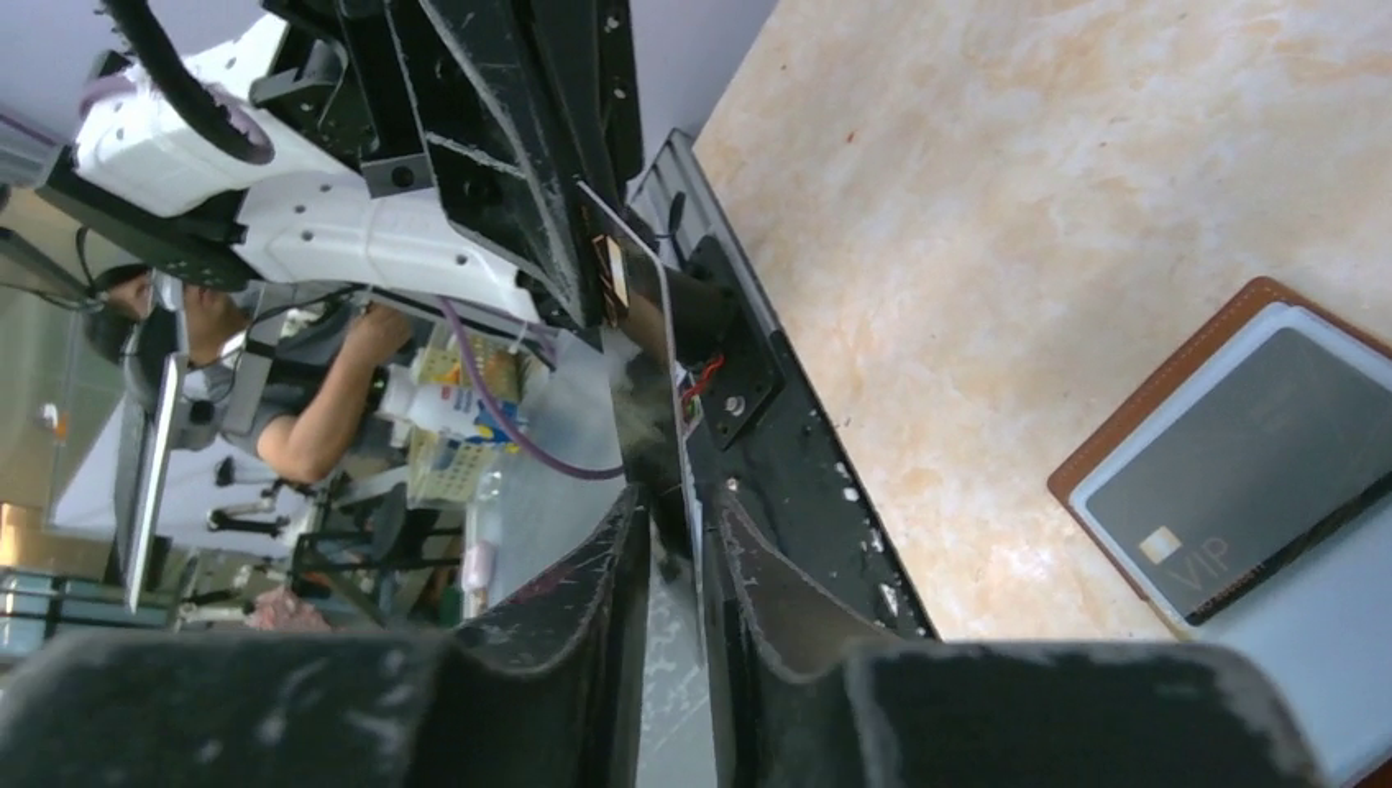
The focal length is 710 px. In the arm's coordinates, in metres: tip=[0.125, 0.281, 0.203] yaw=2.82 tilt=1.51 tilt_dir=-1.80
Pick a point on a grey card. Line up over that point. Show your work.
Grey card: pixel (1215, 504)
Going straight down, the gripper lands at: (1141, 639)
Error right in the image ≈ 0.042 m
Error up in the image ≈ 0.032 m
Image right, in the arm's axes = (cos(yaw), sin(yaw)) = (cos(2.82), sin(2.82)) = (-0.949, 0.316)
Image up, in the arm's axes = (-sin(yaw), cos(yaw)) = (-0.316, -0.949)
Move = error right · image right + error up · image up = 0.042 · (-0.949, 0.316) + 0.032 · (-0.316, -0.949) = (-0.050, -0.017) m
Target = tip + move = (0.125, 0.281) + (-0.050, -0.017) = (0.075, 0.264) m
Length of the move = √((-0.050)² + (-0.017)²) = 0.053 m
Lined up before moving (within 0.02 m)? 0.053 ≥ 0.02, so no
